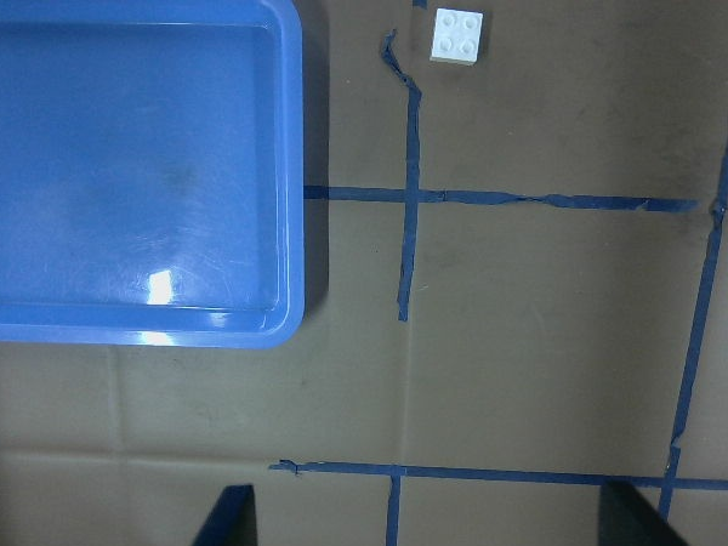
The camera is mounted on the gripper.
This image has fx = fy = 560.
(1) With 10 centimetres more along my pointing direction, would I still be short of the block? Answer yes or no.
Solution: Yes.
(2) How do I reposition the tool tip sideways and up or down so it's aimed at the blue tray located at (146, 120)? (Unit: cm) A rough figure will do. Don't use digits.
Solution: Nineteen centimetres left, sixteen centimetres up.
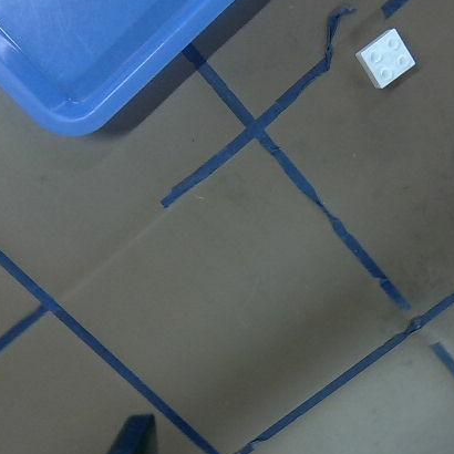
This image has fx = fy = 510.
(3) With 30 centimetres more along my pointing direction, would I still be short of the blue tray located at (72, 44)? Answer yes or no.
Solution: No.
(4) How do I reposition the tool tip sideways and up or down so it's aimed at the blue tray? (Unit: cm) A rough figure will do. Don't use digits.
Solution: Seventeen centimetres left, nineteen centimetres up.
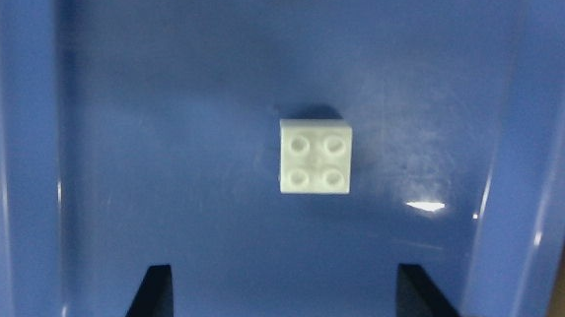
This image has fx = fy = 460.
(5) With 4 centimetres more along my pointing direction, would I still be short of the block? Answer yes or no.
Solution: Yes.
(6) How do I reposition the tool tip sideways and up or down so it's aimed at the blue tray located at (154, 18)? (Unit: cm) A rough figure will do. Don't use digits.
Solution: Six centimetres left, ten centimetres up.
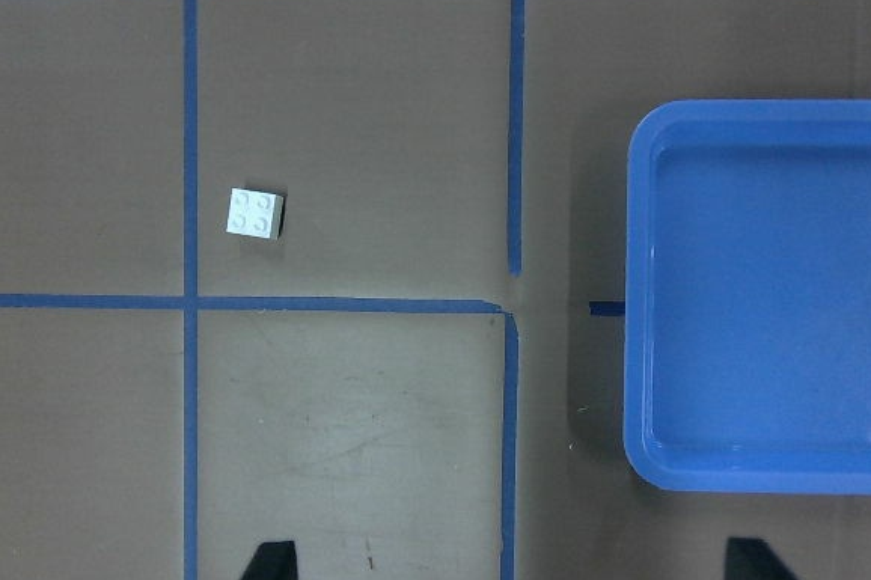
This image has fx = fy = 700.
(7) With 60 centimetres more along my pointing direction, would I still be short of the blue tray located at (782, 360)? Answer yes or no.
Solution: No.
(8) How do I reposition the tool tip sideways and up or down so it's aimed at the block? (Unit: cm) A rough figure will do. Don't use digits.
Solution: Sixteen centimetres left, eight centimetres up.
